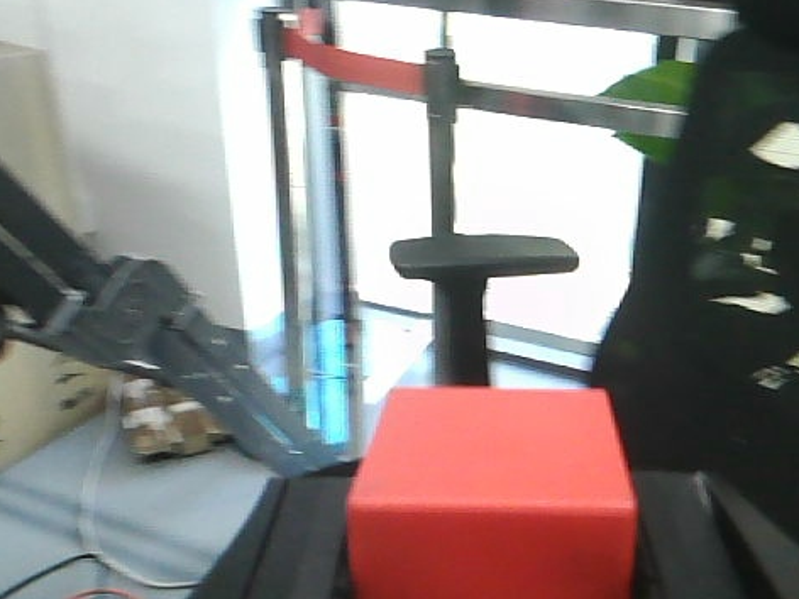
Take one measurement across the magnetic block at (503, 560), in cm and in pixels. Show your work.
Real size ≈ 3.0 cm
Edges: (348, 557), (634, 564)
Size in pixels = √((634 − 348)² + (564 − 557)²) = 286 px
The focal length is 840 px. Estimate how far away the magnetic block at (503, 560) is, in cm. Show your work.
Distance = focal length × real size ÷ size in pixels = 840 × 3.0 ÷ 286 = 8.8 cm
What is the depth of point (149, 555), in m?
1.513
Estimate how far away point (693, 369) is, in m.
0.914
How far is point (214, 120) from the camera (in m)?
1.915
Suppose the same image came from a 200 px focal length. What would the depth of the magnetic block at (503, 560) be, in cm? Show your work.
Distance = focal length × real size ÷ size in pixels = 200 × 3.0 ÷ 286 = 2.1 cm
